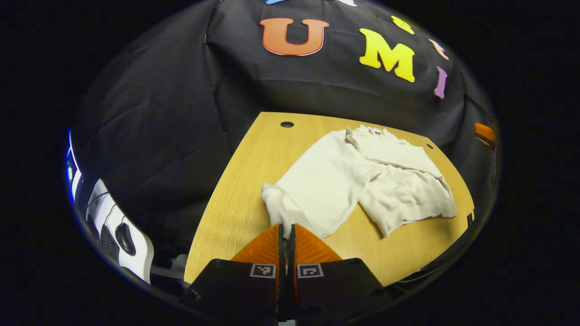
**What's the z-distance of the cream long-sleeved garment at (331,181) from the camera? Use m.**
Around 0.299m

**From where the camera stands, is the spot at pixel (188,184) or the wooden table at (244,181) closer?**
The wooden table at (244,181)

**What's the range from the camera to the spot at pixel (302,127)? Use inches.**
Around 20.4in

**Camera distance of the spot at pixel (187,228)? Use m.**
Around 0.651m

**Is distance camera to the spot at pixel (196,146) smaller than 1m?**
Yes

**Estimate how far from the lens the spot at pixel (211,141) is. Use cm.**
Around 66.2cm

